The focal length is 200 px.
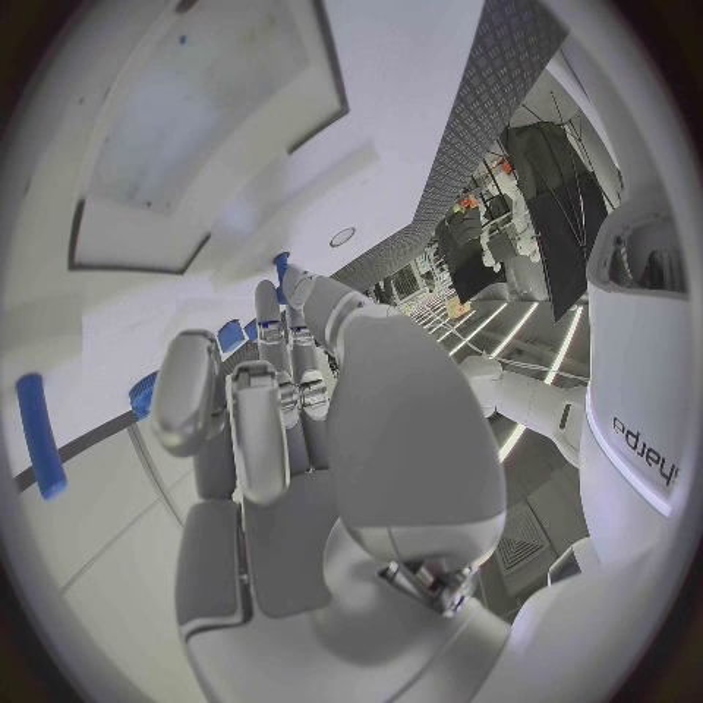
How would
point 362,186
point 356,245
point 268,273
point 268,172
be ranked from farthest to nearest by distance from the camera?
1. point 356,245
2. point 268,273
3. point 362,186
4. point 268,172

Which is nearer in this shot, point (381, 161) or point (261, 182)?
point (261, 182)

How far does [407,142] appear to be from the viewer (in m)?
0.08

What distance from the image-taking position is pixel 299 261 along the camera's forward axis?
0.14 meters

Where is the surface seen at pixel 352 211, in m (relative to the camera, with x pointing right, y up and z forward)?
(0.005, 0.075, 0.120)

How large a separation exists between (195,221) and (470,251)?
2.97 m

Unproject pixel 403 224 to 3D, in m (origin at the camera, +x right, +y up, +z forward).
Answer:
(0.068, 0.118, 0.207)

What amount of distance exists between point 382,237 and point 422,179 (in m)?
0.08

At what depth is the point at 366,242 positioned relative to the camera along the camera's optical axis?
0.626 feet

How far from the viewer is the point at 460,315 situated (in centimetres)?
336.3

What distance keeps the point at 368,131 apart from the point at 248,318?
16.8cm

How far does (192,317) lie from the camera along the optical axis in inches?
4.36

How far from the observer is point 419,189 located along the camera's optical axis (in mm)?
142

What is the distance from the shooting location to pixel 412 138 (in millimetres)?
79

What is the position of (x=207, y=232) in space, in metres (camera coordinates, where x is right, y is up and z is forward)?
(-0.046, 0.032, 0.052)

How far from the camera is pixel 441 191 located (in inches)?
6.76

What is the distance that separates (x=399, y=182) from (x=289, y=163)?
0.299ft

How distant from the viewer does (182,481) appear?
24.45 inches

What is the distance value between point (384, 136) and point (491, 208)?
2333 mm

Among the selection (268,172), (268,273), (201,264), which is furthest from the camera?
(268,273)

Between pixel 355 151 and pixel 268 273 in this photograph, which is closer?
pixel 355 151

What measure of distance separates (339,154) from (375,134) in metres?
0.02
